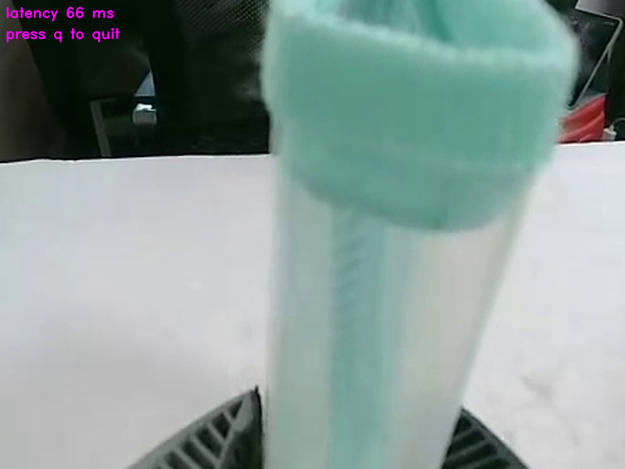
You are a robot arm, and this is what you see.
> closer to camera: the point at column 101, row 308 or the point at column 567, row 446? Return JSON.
{"result": "point at column 567, row 446"}
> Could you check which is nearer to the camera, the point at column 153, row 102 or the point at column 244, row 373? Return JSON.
{"result": "point at column 244, row 373"}
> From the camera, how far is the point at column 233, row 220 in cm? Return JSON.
{"result_cm": 38.1}
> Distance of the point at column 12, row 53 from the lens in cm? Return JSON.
{"result_cm": 116.4}
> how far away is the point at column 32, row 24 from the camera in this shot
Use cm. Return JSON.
{"result_cm": 118.8}
